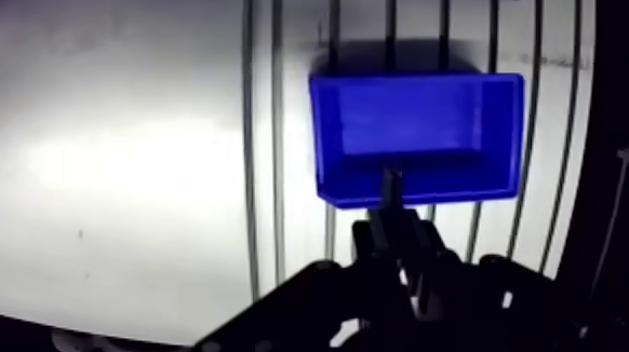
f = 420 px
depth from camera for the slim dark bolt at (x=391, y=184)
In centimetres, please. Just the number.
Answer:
17.2
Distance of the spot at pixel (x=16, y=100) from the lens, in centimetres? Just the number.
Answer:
34.9
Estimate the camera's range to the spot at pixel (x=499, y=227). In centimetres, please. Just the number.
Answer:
40.3
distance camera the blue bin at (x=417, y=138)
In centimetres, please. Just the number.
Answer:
37.7
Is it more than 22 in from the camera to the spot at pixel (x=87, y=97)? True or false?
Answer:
False.
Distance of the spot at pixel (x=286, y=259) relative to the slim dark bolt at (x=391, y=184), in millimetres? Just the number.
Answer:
262
